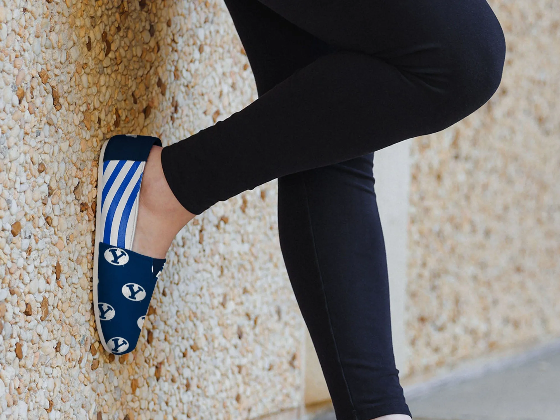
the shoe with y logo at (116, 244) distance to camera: 173 cm
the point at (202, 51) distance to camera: 195 cm
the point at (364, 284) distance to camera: 170 cm
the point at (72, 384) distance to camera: 173 cm
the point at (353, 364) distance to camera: 168 cm
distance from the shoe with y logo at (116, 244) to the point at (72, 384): 17 cm
